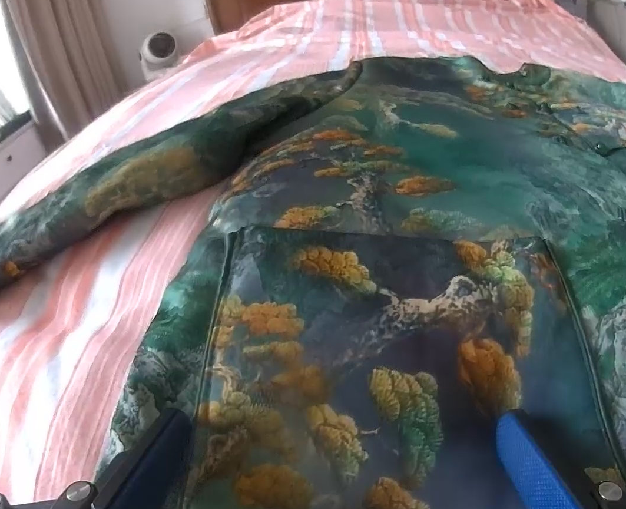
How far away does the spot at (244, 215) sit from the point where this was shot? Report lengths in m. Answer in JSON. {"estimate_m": 0.176}
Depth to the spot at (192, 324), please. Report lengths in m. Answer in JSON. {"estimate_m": 0.131}
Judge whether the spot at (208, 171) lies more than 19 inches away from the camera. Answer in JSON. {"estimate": false}
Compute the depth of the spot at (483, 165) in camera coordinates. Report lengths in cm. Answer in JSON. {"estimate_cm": 19.8}
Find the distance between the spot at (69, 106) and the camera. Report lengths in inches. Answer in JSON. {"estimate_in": 70.4}
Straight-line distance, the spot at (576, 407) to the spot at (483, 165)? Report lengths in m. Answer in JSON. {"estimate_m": 0.152}
